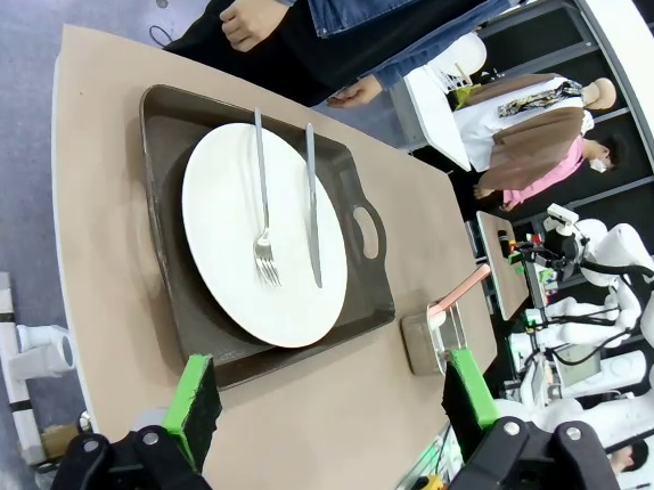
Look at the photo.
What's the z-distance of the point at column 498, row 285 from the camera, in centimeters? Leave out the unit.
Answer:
207.0
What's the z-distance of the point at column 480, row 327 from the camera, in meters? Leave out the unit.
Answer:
1.082
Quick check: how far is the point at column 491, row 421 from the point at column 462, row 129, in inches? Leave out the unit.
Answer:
86.1
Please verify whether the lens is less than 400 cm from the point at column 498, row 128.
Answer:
Yes.
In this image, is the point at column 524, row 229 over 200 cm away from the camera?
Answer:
Yes.
